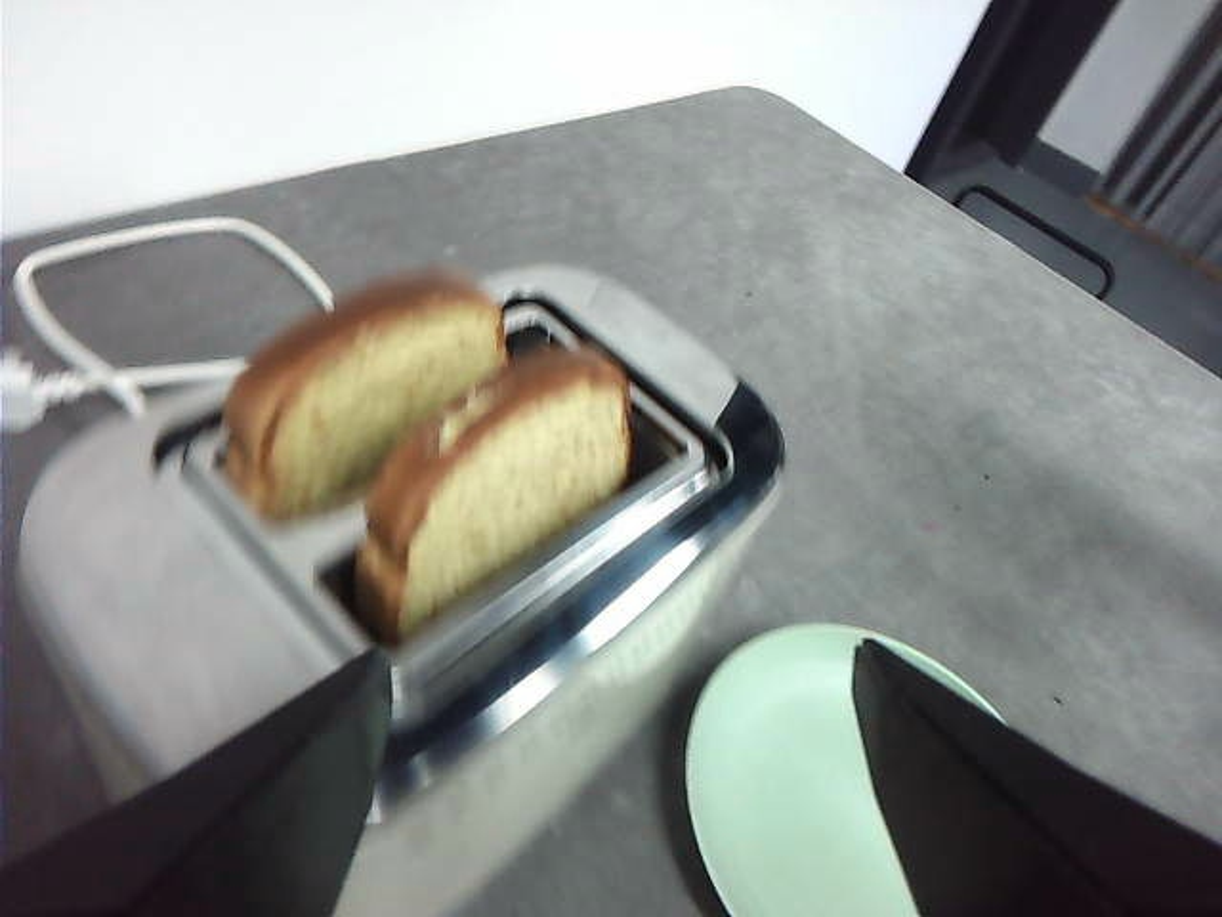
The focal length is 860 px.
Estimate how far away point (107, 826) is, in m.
0.08
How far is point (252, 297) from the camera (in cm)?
59.7
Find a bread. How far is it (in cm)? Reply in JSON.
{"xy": [333, 392], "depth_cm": 26.8}
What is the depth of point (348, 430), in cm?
28.3
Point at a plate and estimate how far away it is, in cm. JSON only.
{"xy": [787, 820], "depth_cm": 43.1}
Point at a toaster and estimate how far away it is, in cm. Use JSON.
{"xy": [184, 612], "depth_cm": 23.4}
